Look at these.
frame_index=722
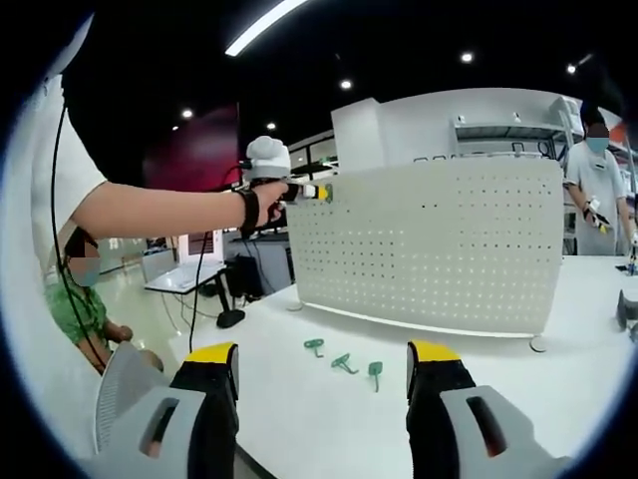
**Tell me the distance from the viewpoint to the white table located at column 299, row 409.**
about 262 mm

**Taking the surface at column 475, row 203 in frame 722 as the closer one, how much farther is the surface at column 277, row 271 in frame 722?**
about 2199 mm

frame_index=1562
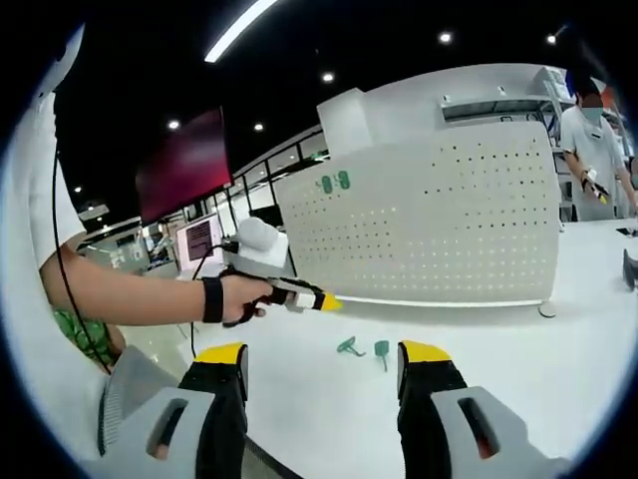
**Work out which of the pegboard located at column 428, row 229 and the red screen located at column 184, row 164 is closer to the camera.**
the pegboard

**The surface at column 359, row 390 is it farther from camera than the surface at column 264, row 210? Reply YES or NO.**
NO

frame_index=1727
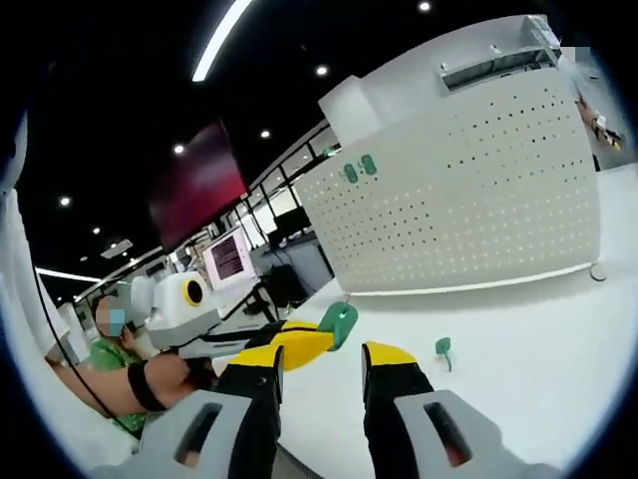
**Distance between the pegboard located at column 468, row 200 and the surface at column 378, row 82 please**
about 2935 mm

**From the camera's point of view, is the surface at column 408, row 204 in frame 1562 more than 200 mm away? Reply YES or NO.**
YES

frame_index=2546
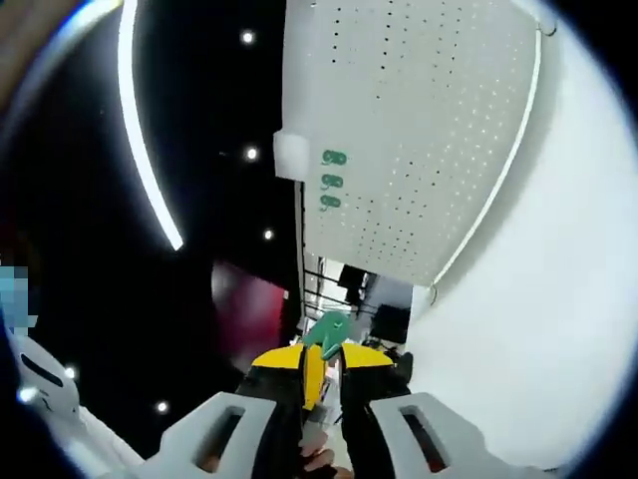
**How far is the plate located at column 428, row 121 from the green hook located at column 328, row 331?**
about 327 mm

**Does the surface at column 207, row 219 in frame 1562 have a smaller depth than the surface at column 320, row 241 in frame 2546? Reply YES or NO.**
NO

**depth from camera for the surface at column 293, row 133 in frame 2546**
about 2631 mm

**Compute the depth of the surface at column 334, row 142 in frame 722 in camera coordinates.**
about 3716 mm

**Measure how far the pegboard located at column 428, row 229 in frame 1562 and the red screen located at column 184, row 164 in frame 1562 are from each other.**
about 880 mm

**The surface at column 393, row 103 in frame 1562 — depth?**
about 2317 mm

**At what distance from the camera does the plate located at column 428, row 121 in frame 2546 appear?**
about 257 mm

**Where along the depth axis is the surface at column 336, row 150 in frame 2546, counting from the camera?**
about 355 mm

